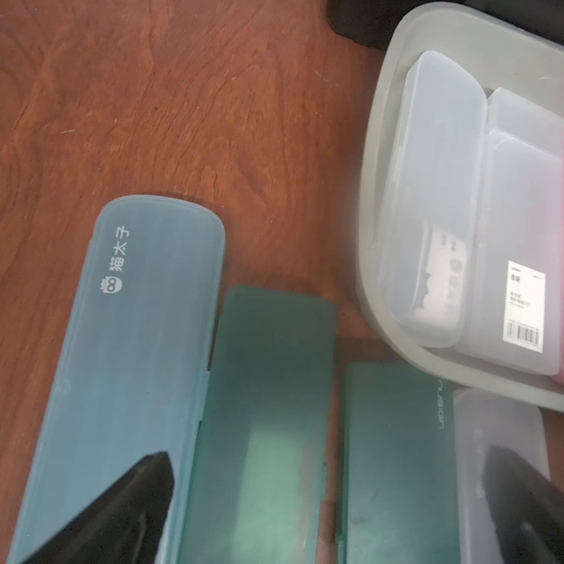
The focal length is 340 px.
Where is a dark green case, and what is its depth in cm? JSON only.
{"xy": [400, 495], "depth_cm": 19.1}
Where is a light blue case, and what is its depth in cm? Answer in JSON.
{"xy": [125, 404], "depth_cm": 18.0}
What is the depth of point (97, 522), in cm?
6.6
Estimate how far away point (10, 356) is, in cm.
18.8
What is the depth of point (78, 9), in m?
0.251
